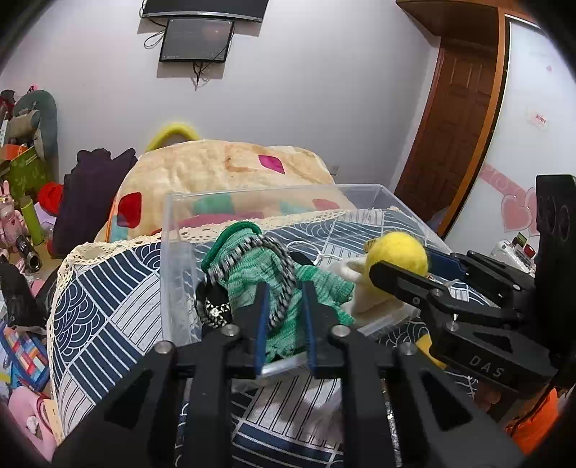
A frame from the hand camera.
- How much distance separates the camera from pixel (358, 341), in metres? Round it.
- 0.07 m
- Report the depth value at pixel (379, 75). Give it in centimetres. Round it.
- 140 cm
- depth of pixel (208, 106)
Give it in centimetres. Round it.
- 115 cm
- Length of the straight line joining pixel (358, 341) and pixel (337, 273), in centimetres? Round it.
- 10 cm
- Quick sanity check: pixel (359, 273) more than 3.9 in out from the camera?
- yes
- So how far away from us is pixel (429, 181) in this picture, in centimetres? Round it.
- 180 cm
